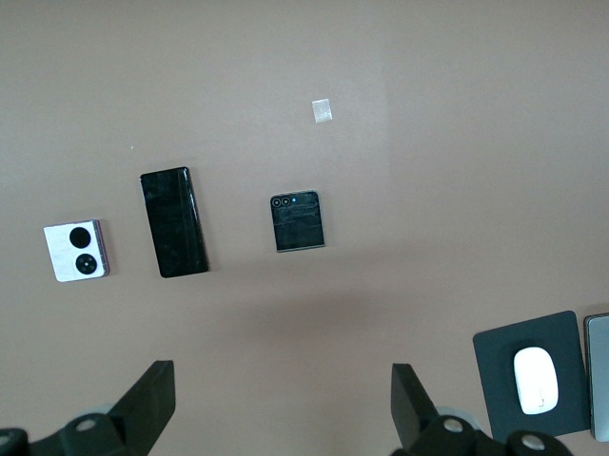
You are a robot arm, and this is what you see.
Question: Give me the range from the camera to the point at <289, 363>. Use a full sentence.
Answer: The camera sees the point at <289, 363> at a depth of 0.581 m.

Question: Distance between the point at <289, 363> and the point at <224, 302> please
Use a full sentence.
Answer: The distance separating the point at <289, 363> and the point at <224, 302> is roughly 0.142 m.

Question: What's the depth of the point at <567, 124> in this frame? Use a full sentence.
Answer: In camera coordinates, the point at <567, 124> has a depth of 0.523 m.

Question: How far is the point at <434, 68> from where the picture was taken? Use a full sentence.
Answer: The distance between the lens and the point at <434, 68> is 0.511 m.

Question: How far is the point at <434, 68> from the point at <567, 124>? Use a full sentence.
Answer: Measured in 3D, the distance from the point at <434, 68> to the point at <567, 124> is 0.209 m.

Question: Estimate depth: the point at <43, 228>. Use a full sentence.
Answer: Relative to the camera, the point at <43, 228> sits at a depth of 0.550 m.

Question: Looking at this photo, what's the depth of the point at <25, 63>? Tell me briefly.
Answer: The scene depth at the point at <25, 63> is 0.511 m.

